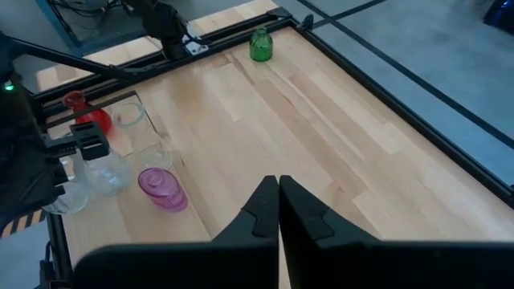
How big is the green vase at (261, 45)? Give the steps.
Real span: about 8.4 cm
Edge pixels: (261, 28), (261, 61)
Span in pixels = 61 - 28 = 33 px
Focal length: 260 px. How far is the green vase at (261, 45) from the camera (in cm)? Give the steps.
Depth = focal length * real span / span in pixels = 260 * 8.4 / 33 = 66.2 cm
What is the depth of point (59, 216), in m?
0.47
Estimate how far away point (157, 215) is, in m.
0.43
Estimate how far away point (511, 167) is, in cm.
148.6
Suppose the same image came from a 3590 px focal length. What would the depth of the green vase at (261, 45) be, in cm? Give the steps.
Depth = focal length * real span / span in pixels = 3590 * 8.4 / 33 = 913.8 cm
